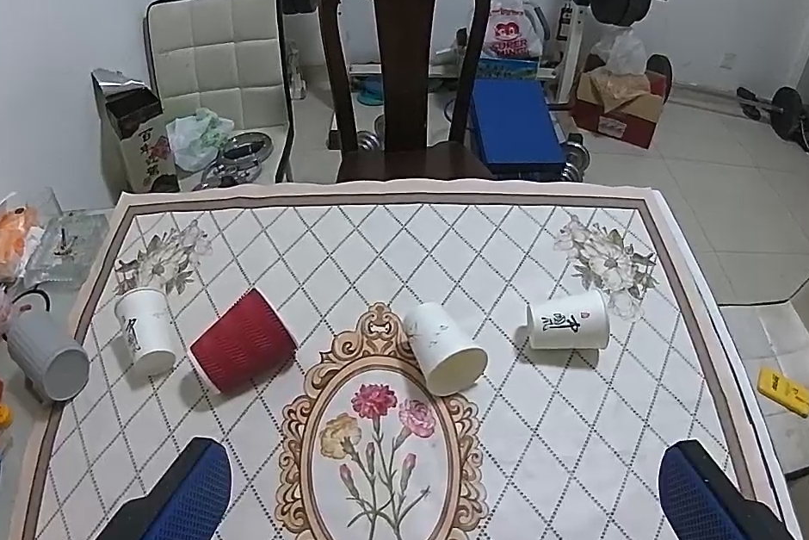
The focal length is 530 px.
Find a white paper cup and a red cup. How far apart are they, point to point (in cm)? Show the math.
White paper cup: pixel (449, 359), depth ≈ 54.4 cm
Red cup: pixel (249, 339), depth ≈ 54.2 cm
Difference across the image ≈ 21.5 cm
Depth difference = 54.4 - 54.2 = 0.2 cm
Distance = √(difference across the image² + depth difference²) = √(21.5² + 0.2²) = 21.5 cm
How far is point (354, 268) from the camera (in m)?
0.699
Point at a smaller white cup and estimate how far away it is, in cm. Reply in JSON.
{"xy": [144, 312], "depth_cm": 56.3}
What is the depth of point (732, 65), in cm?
246.1
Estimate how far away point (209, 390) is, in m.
0.571
